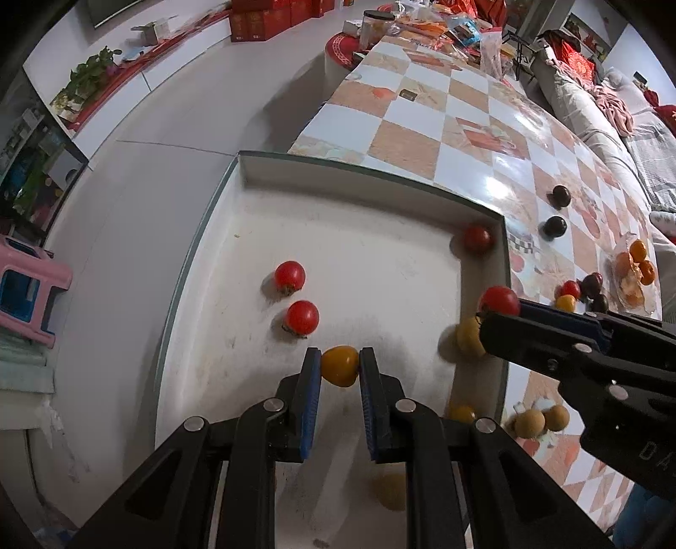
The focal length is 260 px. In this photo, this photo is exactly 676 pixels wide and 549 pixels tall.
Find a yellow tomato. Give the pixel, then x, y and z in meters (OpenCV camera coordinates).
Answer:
(339, 365), at (-0.001, 0.035, 0.115)

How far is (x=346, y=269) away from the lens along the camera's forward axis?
0.581ft

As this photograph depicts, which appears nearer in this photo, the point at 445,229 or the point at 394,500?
the point at 394,500

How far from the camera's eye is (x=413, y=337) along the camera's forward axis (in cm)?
16.9

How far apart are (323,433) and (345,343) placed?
0.196 feet

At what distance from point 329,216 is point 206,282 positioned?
10.0 centimetres

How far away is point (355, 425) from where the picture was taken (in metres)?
0.15

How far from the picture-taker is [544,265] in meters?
0.20

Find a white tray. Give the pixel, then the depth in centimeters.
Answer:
(359, 178), 17.1 centimeters

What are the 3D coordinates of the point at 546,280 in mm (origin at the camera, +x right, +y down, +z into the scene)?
(201, -8, 198)

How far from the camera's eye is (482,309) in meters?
0.10

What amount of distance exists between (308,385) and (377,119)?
0.26 m

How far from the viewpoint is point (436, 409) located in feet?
0.51

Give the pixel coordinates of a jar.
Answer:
(375, 25)

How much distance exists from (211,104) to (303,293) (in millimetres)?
1354

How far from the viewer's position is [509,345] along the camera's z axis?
0.09m

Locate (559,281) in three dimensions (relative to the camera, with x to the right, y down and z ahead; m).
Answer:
(0.226, -0.007, 0.200)

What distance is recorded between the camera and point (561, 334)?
0.224 feet

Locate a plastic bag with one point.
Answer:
(634, 270)

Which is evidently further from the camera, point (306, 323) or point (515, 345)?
point (306, 323)

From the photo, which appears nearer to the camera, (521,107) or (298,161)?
(298,161)
